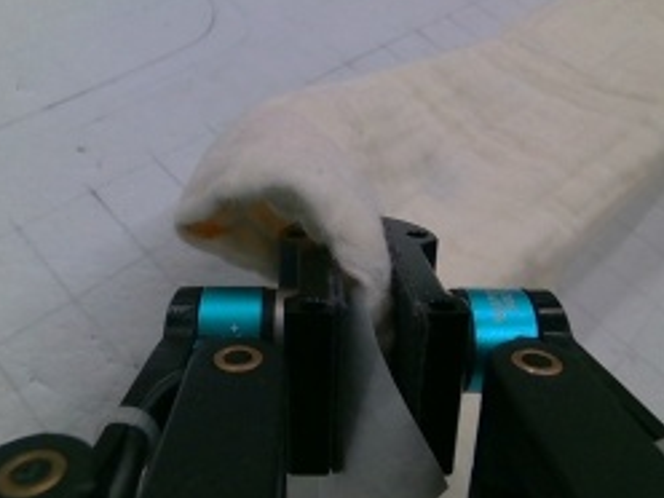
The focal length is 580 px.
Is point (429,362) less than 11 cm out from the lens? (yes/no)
Yes
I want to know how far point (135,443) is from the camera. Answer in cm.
Roughly 6.4 cm
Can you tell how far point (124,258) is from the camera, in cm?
Roughly 13.4 cm
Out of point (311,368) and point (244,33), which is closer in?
Point (311,368)
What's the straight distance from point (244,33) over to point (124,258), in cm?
Roughly 9.8 cm
